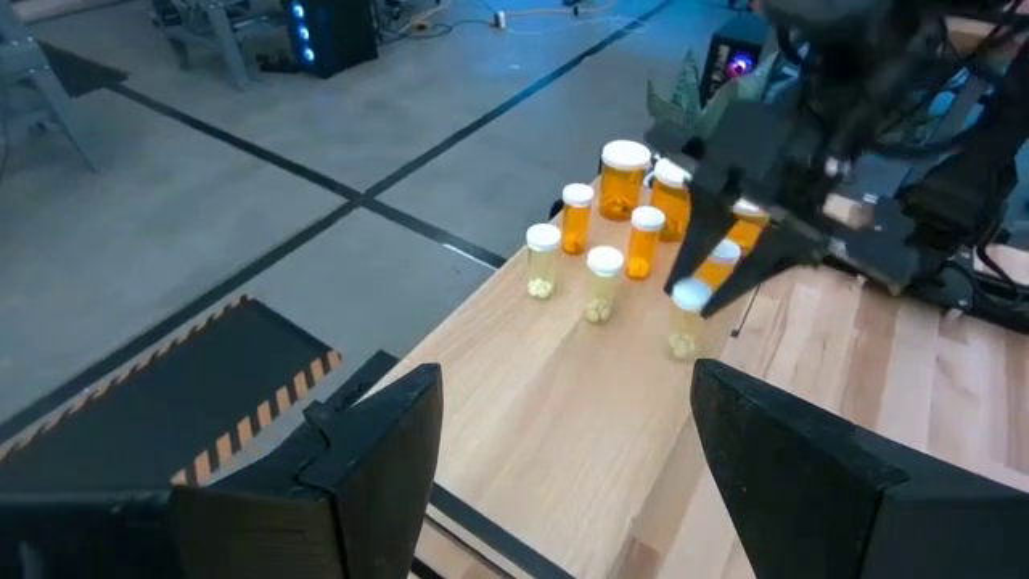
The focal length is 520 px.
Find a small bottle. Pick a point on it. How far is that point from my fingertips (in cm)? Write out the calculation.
Where the fingertips would meet: at (568, 386), depth ≈ 11.0 cm
Small bottle: at (648, 217), depth ≈ 42.2 cm
Ahead = object depth - fingertip depth = 42.2 - 11.0 = 31.2 cm
Right of the fingertips ≈ 9.4 cm
Down from the fingertips ≈ -8.1 cm
Distance = √(ahead² + right² + down²) = √(31.2² + 9.4² + (-8.1)²) = 33.6 cm
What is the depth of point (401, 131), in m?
2.704
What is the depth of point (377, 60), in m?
3.401
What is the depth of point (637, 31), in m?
3.877
